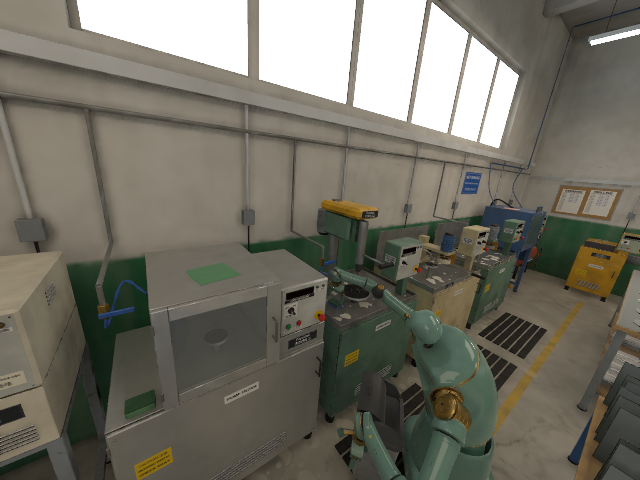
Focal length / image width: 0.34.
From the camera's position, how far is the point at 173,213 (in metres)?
1.42

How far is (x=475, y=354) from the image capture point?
996 millimetres

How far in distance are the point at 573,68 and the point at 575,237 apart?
9.882ft

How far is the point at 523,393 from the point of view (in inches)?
81.06

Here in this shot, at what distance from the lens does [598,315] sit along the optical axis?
3428 millimetres

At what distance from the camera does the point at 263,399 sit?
1213mm

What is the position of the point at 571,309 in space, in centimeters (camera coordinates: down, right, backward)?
(102.5, 371.1, -353.5)

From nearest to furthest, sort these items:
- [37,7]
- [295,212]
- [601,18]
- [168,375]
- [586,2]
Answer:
[168,375] → [37,7] → [295,212] → [586,2] → [601,18]

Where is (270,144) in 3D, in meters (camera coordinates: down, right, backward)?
(-0.653, -0.339, -1.639)

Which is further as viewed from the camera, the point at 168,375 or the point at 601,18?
the point at 601,18

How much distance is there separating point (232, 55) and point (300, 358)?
1805mm

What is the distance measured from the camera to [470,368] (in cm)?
95.1

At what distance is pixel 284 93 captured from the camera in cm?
159.7

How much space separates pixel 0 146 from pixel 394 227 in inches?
109.77

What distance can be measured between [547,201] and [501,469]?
5.12m

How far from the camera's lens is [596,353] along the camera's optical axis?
2633 millimetres

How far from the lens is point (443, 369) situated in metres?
0.97

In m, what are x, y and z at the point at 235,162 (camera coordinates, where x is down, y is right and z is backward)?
(-0.498, -0.543, -1.540)

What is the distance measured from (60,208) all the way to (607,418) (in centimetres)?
280.9

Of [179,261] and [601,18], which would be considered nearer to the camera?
[179,261]

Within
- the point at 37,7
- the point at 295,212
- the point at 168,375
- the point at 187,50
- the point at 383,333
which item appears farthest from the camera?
the point at 295,212

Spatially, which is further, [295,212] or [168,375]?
[295,212]

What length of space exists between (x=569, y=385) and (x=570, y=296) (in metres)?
2.60
